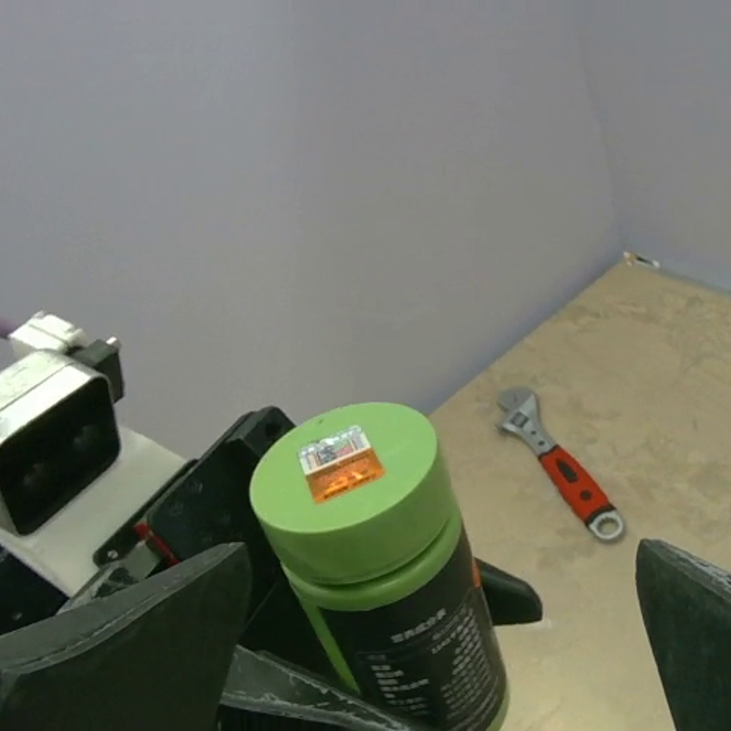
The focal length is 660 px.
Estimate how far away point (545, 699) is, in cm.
55.6
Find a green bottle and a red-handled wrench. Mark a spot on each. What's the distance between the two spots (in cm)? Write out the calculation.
Green bottle: pixel (349, 491), depth ~ 15.8 cm
Red-handled wrench: pixel (577, 488), depth ~ 68.1 cm
Offset in the image plane ~ 18.0 cm
Depth offset = 68.1 - 15.8 = 52.3 cm
Total distance = sqrt(offset in the image plane**2 + depth offset**2) = sqrt(18.0**2 + 52.3**2) = 55.3 cm
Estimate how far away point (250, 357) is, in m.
0.727
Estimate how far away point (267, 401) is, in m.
0.758
